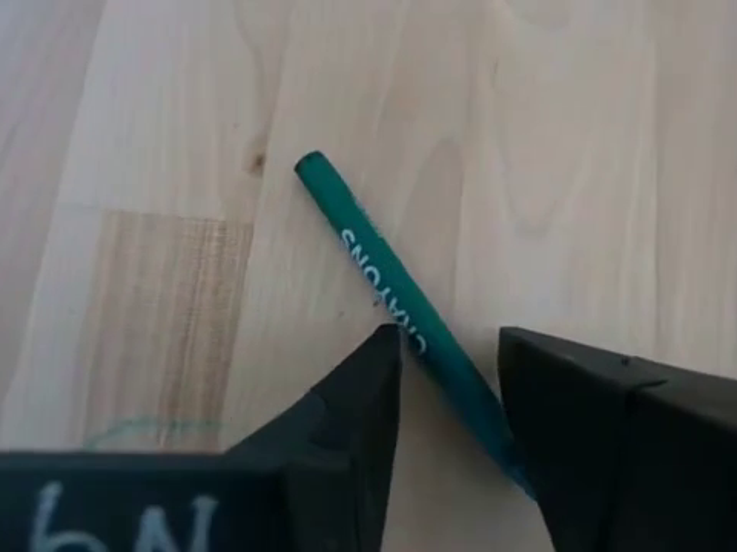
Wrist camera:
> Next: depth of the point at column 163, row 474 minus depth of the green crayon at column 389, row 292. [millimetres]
Approx. -70 millimetres.
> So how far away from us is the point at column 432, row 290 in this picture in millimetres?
Approx. 105 millimetres.
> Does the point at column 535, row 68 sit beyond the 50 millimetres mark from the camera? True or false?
True.
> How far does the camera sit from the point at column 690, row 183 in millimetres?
Approx. 103 millimetres.
